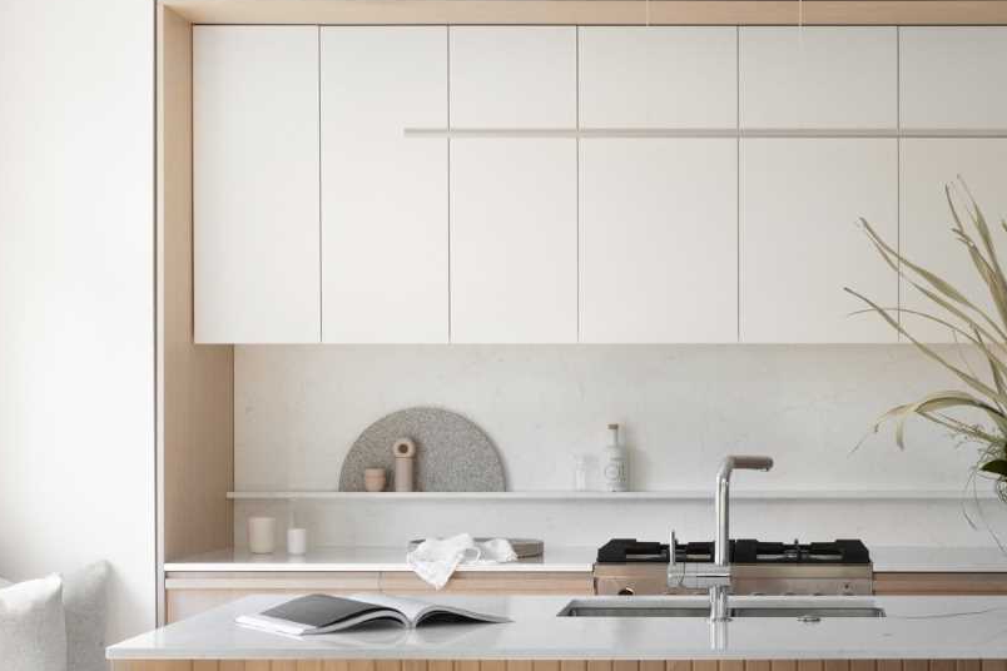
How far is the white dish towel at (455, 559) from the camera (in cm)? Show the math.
Endpoints: (413, 572), (506, 538)
Physical size ≈ 26.3 cm
Apparent size = √((506 - 413)² + (572 - 538)²) = 99 px
Focal length ≈ 1790 px
Distance = focal length · physical size / apparent size = 1790 · 26.3 / 99 = 475.5 cm
